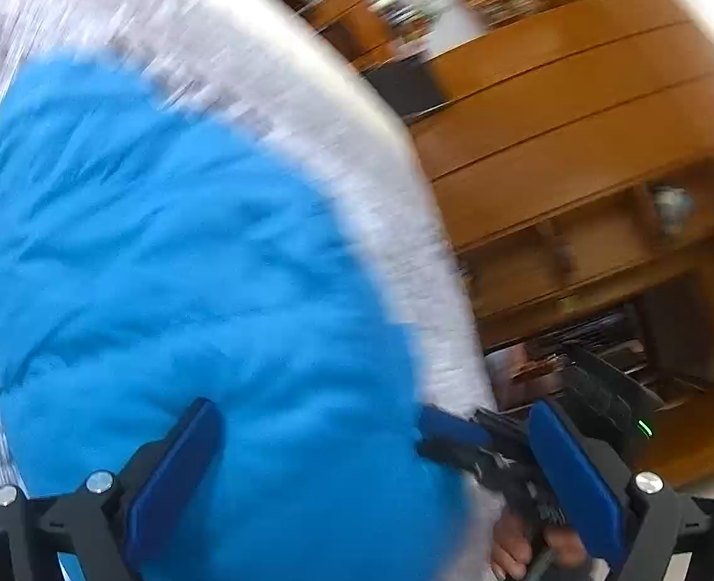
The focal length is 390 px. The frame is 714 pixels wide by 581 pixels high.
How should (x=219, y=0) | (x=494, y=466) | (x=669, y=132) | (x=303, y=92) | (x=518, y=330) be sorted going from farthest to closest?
1. (x=518, y=330)
2. (x=669, y=132)
3. (x=303, y=92)
4. (x=219, y=0)
5. (x=494, y=466)

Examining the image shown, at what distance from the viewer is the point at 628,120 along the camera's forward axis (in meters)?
1.318

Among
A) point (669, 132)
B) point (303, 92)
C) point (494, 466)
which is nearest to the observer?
point (494, 466)

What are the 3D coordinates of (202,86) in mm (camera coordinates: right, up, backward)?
(-140, 184, -294)

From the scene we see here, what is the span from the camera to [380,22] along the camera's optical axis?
7.397ft

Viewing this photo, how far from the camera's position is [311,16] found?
8.039ft

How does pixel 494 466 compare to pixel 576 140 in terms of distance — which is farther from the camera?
pixel 576 140

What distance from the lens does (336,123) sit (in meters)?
0.563

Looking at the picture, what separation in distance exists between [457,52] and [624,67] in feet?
3.019

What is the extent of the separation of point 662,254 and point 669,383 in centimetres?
158.3

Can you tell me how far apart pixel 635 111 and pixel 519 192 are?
0.744 meters

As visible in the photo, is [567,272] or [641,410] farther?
[567,272]

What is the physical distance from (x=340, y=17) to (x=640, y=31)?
202.5cm

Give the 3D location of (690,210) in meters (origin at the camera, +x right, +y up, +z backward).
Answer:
(1.523, 0.385, -1.251)

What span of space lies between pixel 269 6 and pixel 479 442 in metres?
0.700

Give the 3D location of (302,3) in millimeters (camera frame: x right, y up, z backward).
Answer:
(-399, 2011, -2141)

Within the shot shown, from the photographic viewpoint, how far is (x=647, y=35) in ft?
4.130

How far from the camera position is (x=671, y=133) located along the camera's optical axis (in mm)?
1206

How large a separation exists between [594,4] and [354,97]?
1943 mm

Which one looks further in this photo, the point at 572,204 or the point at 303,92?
the point at 572,204

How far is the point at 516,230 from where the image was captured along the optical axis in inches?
61.11

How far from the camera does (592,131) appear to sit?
1.403 meters

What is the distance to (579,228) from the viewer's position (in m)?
1.617
